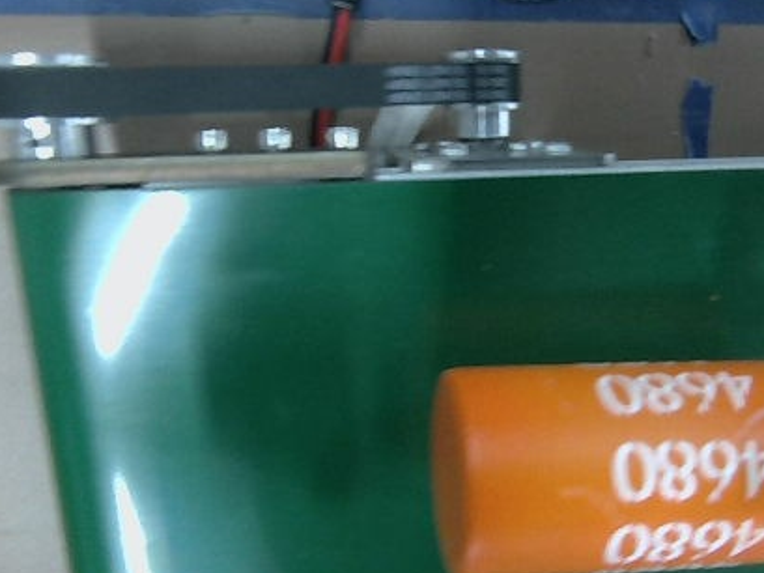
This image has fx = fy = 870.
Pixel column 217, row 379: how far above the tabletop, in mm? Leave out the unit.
71

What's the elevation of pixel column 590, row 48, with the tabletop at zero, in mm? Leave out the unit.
0

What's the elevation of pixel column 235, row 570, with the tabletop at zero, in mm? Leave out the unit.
71

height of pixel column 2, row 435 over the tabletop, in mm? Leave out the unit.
0

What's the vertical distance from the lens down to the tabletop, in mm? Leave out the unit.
263

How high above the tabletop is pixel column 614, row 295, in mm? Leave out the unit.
72

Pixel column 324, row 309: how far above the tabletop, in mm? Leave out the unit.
71

